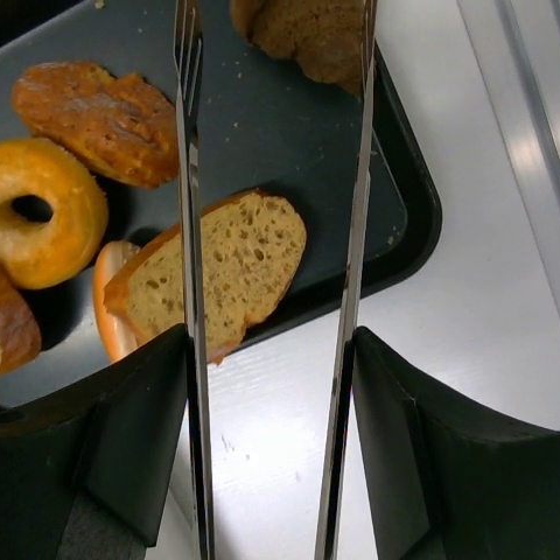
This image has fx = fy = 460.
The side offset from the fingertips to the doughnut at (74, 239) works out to 0.12 meters left.
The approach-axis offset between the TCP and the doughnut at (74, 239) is 0.10 meters.
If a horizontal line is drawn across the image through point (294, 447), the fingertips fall above it.
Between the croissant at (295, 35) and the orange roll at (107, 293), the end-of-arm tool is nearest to the orange roll.
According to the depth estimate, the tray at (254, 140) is 0.28 meters from the camera.
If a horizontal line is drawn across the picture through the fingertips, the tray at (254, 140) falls above it.
